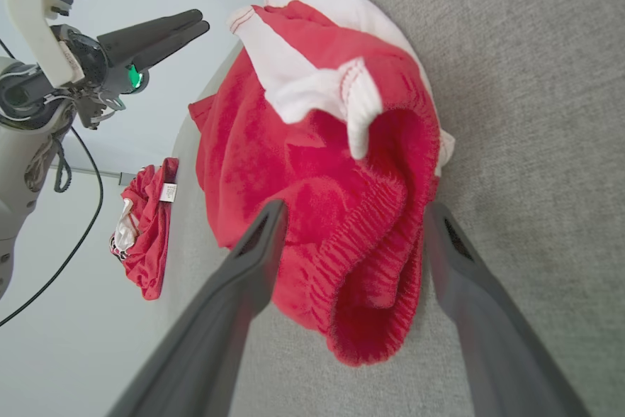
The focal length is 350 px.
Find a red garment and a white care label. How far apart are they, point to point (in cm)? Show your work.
Red garment: pixel (144, 262), depth: about 49.7 cm
White care label: pixel (170, 187), depth: about 49.8 cm
Offset in the image plane: about 11.4 cm
Depth offset = 49.8 - 49.7 = 0.1 cm
Total distance = sqrt(offset in the image plane^2 + depth offset^2) = sqrt(11.4^2 + 0.1^2) = 11.4 cm
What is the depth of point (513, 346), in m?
0.066
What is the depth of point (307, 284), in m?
0.142
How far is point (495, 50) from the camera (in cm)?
13.2
